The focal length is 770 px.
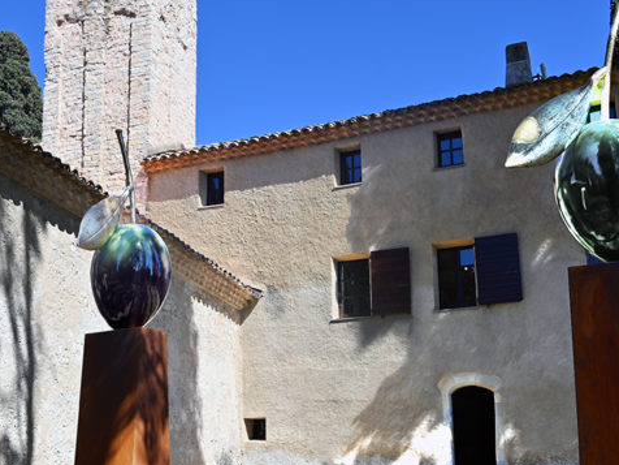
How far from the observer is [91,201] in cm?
1043

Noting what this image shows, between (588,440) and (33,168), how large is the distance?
7.37m

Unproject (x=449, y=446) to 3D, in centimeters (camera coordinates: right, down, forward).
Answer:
(255, 392, 1405)

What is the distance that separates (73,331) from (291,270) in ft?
22.4

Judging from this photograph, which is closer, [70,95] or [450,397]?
[450,397]

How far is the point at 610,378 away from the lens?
3636 mm

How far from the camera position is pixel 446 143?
15.7 metres

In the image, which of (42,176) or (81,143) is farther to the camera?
(81,143)

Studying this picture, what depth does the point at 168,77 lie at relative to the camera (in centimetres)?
1961

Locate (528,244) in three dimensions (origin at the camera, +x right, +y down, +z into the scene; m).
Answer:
(4.00, 0.24, 14.50)

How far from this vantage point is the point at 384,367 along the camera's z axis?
14801 mm

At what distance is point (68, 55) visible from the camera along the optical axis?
19.7 meters

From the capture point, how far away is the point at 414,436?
47.0 ft

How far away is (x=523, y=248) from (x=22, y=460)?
9733 mm

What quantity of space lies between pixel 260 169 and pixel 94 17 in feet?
22.1

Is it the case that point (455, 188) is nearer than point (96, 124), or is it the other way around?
point (455, 188)

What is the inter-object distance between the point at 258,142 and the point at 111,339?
12154 mm

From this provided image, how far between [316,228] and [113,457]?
11.7 m

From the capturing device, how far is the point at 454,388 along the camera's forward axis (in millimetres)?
14382

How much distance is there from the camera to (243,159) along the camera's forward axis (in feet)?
55.5

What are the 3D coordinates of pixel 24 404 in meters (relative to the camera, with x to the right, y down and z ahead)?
(-3.29, 1.97, 8.45)

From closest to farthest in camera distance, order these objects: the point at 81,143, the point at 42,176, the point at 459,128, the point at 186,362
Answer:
the point at 42,176 → the point at 186,362 → the point at 459,128 → the point at 81,143

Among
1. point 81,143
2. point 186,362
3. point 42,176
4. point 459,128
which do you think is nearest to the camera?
point 42,176
